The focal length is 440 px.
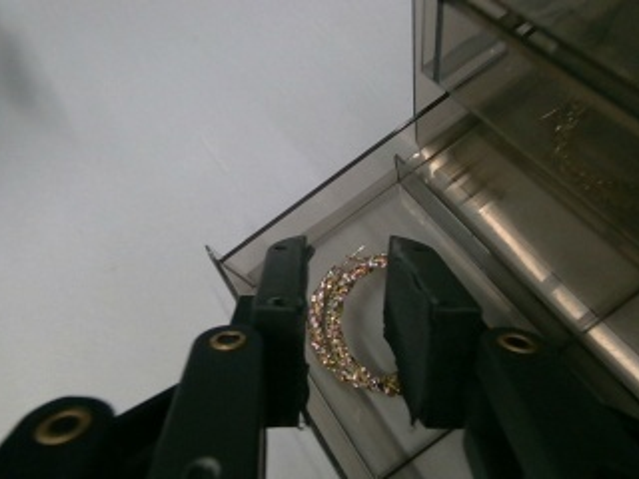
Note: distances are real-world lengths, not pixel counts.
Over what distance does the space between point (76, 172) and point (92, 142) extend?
0.65 inches

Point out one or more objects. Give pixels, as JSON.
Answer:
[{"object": "glittery beaded hoop", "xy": [334, 324]}]

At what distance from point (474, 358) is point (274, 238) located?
10.3 centimetres

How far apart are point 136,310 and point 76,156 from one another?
9.0cm

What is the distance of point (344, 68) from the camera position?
0.18 meters

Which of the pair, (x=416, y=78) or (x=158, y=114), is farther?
(x=158, y=114)

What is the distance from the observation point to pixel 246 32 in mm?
209

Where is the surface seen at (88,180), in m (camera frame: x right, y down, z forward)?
(-0.105, -0.027, 0.193)

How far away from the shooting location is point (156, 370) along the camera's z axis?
15.0 centimetres

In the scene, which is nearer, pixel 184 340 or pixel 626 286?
pixel 626 286

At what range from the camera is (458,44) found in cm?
10.6

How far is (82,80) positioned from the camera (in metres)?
0.22

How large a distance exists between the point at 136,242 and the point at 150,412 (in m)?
0.12

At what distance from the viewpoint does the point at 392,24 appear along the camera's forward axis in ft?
0.62

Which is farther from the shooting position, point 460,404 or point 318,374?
point 318,374

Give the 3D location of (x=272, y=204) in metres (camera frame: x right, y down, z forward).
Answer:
(-0.018, -0.013, 0.166)

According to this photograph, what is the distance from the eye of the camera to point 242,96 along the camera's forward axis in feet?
0.63

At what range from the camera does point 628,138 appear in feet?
0.27
